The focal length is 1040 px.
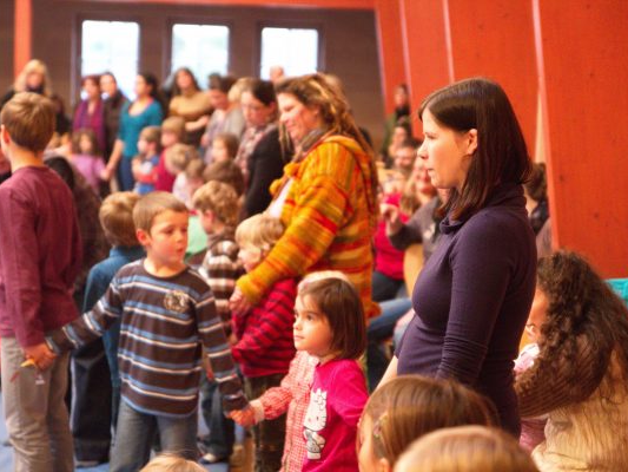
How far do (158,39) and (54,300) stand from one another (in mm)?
13848

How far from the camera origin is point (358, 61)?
57.3 ft

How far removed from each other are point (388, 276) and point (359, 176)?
90.2 inches

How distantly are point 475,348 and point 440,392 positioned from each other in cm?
37

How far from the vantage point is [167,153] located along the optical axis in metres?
8.50

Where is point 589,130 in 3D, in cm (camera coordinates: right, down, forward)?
(114, -44, 430)

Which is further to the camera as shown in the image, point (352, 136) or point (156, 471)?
point (352, 136)

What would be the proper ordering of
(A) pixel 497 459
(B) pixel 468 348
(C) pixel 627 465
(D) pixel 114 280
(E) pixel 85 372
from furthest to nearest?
(E) pixel 85 372 > (D) pixel 114 280 > (C) pixel 627 465 > (B) pixel 468 348 > (A) pixel 497 459

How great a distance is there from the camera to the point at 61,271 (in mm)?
3815

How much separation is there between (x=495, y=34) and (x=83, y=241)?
9.10ft

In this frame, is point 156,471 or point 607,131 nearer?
point 156,471

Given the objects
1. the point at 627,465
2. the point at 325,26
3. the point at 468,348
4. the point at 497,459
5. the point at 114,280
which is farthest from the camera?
the point at 325,26

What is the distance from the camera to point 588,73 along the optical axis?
427cm

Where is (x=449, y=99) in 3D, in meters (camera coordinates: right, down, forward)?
(0.30, -0.30, 2.28)

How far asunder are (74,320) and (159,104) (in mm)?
7638

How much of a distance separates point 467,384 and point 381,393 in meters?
0.39

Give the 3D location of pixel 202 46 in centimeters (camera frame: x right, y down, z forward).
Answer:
(-185, -313, 1723)

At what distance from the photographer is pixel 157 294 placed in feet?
12.0

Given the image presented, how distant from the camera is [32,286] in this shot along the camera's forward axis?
3629 mm

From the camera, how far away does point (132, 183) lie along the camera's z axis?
11.0 meters

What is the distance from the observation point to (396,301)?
5548 millimetres

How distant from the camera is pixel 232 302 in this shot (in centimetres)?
396
